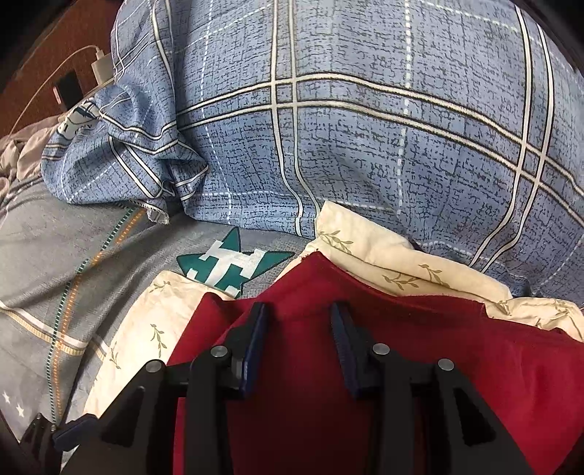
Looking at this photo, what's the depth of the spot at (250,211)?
Approx. 19.8 centimeters.
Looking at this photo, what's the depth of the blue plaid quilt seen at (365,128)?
Approx. 9.9 centimeters.
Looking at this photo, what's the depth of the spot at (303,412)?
Approx. 7.1 centimeters.
